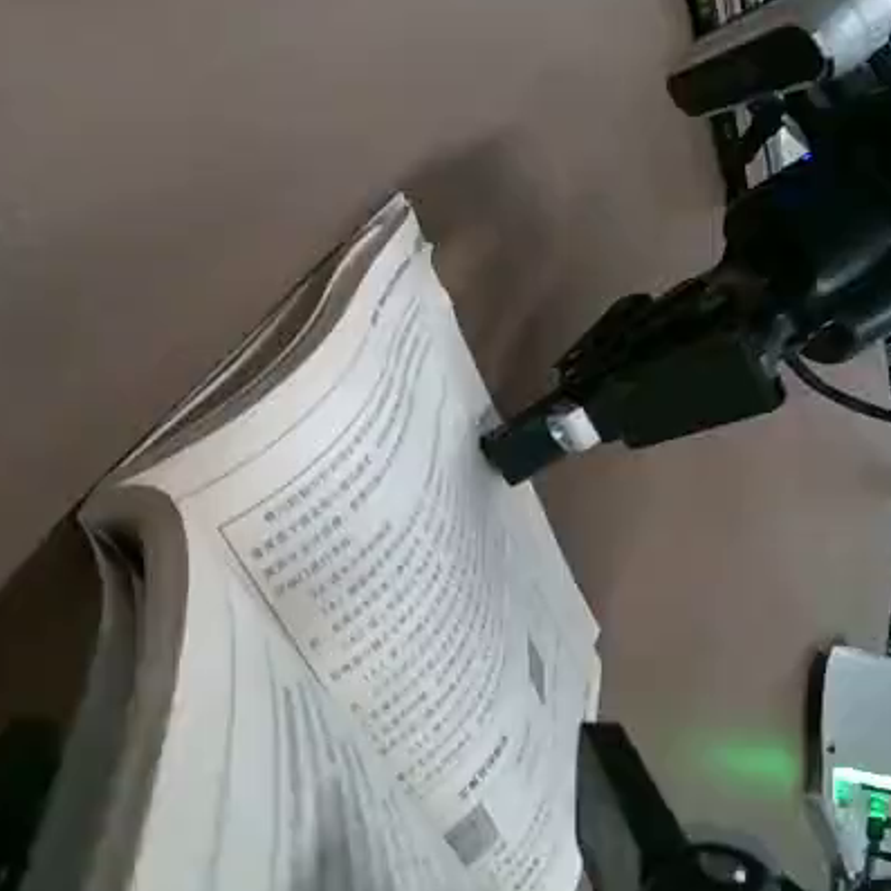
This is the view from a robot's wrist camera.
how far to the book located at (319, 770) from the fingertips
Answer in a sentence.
The book located at (319, 770) lies roughly 1.3 in from the fingertips.
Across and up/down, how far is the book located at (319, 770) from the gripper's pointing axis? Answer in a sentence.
To center the book located at (319, 770) on the tool axis, the gripper moves 0.1 in to the left and 0.8 in down.
